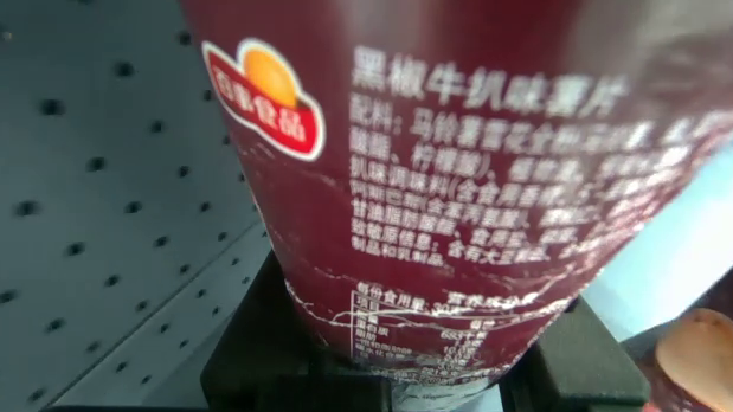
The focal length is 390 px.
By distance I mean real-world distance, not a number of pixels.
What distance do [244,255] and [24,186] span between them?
0.116m

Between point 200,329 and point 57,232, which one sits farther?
point 200,329

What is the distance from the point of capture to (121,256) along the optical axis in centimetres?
15.7

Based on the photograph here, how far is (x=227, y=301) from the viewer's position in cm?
23.1

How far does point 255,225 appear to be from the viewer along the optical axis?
22.0 cm

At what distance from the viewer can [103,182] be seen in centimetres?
13.8

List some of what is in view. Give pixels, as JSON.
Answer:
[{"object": "can", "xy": [464, 173]}]

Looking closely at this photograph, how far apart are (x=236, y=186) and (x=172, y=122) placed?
5.0 cm

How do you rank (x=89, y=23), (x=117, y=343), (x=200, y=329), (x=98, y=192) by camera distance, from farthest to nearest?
(x=200, y=329) → (x=117, y=343) → (x=98, y=192) → (x=89, y=23)

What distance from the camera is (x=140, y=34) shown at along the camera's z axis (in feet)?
0.412

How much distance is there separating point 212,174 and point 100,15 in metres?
0.076

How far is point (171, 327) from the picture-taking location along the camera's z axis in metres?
0.201

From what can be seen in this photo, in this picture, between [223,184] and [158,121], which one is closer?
[158,121]

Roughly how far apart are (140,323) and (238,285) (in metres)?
0.060

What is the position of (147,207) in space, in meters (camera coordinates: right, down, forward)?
(-0.089, 0.001, 0.157)

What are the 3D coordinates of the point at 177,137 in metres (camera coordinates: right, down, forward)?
(-0.075, -0.027, 0.154)

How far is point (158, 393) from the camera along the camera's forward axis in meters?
0.213

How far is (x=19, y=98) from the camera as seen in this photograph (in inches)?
4.25
